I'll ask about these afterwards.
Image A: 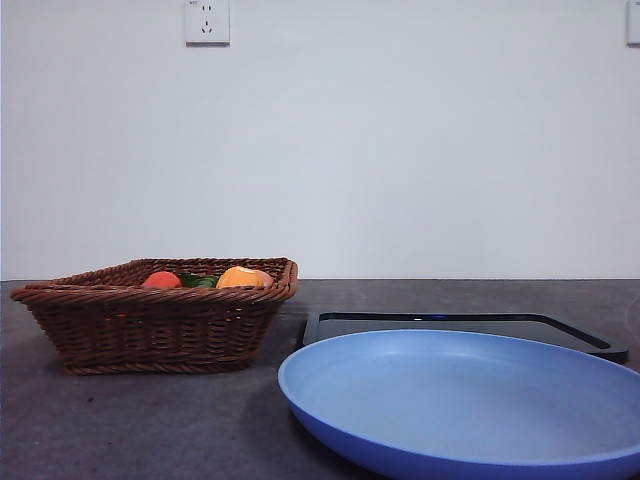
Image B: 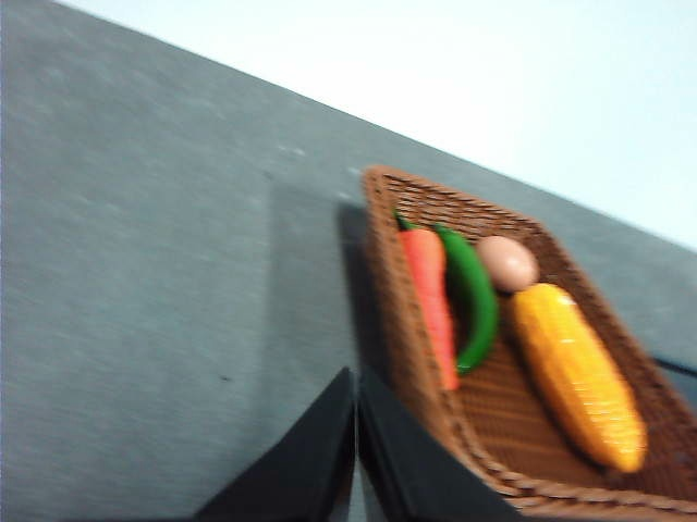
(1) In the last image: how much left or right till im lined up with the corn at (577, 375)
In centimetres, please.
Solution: It's 14 cm right.
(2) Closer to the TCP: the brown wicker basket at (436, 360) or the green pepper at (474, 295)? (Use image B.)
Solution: The brown wicker basket.
